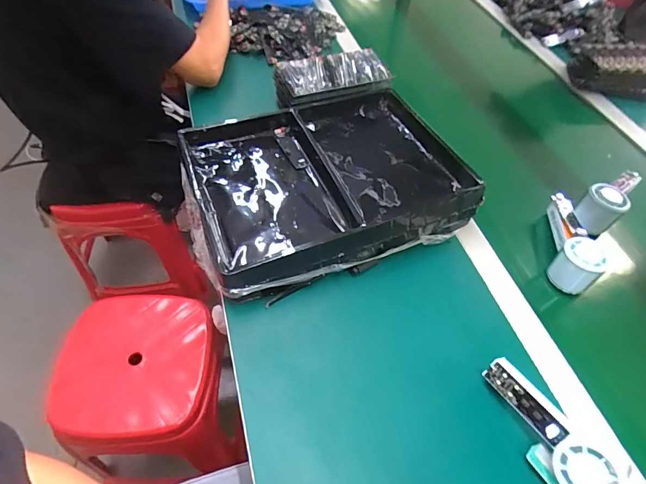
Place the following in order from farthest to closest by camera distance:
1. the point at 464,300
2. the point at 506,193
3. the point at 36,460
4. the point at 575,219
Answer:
the point at 506,193 > the point at 575,219 > the point at 464,300 > the point at 36,460

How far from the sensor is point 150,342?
2.524 feet

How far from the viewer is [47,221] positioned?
1007 millimetres

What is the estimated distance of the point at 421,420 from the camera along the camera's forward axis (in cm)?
44.6

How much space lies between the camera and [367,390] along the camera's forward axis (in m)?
0.462

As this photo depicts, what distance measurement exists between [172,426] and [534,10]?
1.275m

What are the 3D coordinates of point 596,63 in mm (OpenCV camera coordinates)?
(570, -373, 831)

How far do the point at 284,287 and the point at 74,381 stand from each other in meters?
0.511

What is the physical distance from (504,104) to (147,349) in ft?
5.343

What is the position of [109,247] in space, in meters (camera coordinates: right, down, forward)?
(-0.809, 0.021, 1.516)

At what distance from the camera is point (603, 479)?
0.363m

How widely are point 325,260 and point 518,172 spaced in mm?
1479

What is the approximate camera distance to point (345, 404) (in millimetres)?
451

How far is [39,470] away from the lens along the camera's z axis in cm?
34.6

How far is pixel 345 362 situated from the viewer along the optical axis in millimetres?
476

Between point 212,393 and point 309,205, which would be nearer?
point 309,205

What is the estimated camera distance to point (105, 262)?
5.091ft

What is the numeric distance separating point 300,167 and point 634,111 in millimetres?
758

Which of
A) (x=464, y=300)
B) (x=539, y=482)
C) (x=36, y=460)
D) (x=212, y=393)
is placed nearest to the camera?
(x=36, y=460)

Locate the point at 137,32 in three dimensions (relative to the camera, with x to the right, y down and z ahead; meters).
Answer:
(-0.296, -0.333, 0.635)

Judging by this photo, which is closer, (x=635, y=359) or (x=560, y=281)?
(x=560, y=281)

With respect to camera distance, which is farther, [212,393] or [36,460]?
[212,393]

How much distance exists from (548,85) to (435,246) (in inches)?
49.99
